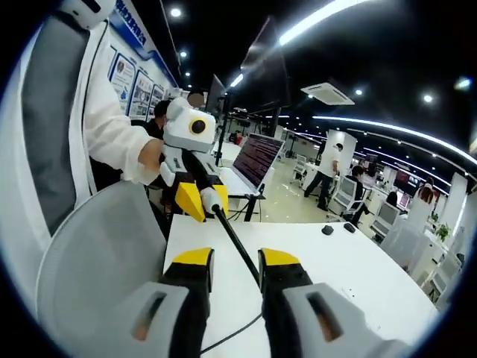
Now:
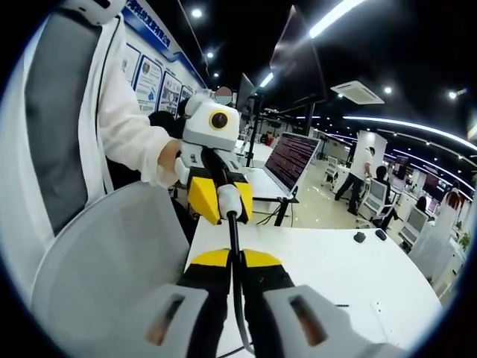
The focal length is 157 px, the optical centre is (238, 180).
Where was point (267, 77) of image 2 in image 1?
[238, 78]
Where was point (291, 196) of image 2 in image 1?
[257, 193]
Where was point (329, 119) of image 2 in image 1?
[299, 119]
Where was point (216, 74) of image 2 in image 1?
[187, 74]
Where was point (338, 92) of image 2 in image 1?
[308, 93]
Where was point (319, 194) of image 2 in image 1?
[288, 191]
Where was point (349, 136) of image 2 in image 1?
[319, 135]
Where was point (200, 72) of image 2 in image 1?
[172, 71]
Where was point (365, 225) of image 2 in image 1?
[335, 220]
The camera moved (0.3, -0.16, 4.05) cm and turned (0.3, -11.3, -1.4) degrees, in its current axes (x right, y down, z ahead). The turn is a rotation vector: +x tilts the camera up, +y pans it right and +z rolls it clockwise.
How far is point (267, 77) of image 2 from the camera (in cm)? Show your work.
Same point in image 1: (238, 78)
Lens distortion: too large to triangulate
Depth ≈ 330.3 cm
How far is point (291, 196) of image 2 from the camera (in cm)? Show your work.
Same point in image 1: (257, 193)
Lens distortion: small
Corrected for the turn = (257, 193) rotated by (-0.3, 11.3, 1.4) degrees = (289, 195)
Shift in x = 289 - 291 = -2 px, too small to triangulate
Depth ≈ 58.4 cm
